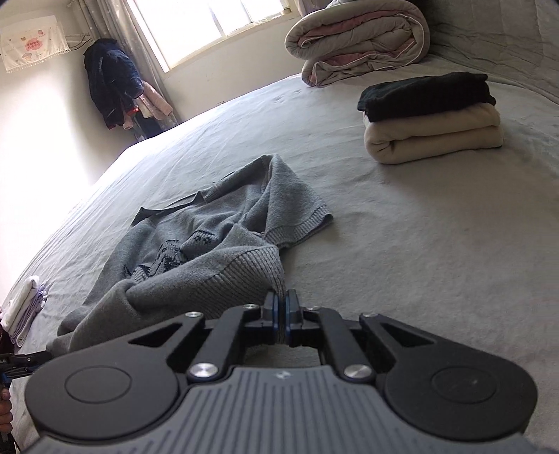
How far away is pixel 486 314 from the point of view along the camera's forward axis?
0.131 metres

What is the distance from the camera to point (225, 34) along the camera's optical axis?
1.976 m

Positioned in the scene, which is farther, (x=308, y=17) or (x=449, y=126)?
(x=308, y=17)

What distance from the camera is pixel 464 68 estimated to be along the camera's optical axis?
0.470m

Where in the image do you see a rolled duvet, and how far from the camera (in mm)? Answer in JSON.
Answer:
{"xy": [357, 40], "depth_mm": 689}

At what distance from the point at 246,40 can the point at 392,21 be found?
5.953 ft

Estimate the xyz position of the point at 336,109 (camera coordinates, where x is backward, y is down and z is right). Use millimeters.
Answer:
(-541, -264, 126)

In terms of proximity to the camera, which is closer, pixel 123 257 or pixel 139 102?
pixel 123 257

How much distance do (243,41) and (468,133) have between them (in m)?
2.396

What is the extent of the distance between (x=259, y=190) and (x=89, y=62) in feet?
9.139

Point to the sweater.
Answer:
[195, 251]

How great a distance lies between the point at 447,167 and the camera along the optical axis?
26.1 centimetres

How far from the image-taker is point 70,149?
5.575 ft

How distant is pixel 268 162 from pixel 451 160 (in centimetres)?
25.5

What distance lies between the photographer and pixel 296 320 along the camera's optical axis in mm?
95

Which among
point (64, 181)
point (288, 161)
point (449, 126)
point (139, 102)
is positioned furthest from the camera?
point (139, 102)

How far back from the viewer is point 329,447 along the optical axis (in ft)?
0.113

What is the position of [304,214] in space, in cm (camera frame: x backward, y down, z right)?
(-29.0, -1.4, 2.8)

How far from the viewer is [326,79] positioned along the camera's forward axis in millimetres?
795
